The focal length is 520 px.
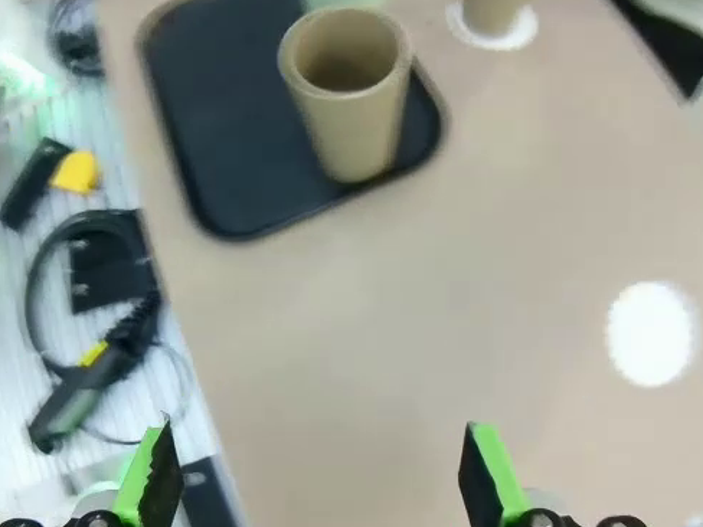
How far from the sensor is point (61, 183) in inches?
25.67

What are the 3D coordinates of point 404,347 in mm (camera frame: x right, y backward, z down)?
(46, -446, 73)

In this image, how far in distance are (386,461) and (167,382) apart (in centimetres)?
30.7

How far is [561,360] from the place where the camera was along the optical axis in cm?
43.6

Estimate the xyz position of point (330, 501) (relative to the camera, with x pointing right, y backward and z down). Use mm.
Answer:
(-16, -413, 205)

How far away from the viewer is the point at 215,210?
1.595 feet

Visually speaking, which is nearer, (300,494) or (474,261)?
(300,494)

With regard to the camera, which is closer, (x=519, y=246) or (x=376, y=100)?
(x=376, y=100)

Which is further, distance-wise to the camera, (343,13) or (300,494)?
(300,494)

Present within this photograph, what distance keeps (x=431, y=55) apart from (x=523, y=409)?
0.37 metres

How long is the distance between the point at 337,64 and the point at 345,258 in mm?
172

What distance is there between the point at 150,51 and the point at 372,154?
0.32 meters

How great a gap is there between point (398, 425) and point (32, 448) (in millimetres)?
496

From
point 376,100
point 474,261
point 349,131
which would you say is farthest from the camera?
point 474,261

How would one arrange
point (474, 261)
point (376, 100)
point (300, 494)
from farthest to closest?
point (474, 261) > point (300, 494) > point (376, 100)

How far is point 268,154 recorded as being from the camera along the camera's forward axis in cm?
49.8

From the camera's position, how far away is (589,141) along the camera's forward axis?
1.600 feet

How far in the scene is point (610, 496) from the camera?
15.84 inches

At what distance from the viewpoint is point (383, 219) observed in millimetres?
476

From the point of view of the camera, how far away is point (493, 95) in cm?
50.6

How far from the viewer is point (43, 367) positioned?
0.60 meters

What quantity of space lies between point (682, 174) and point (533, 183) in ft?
0.60

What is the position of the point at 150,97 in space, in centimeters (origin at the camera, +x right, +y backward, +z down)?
(-22.0, -52.8, -18.8)
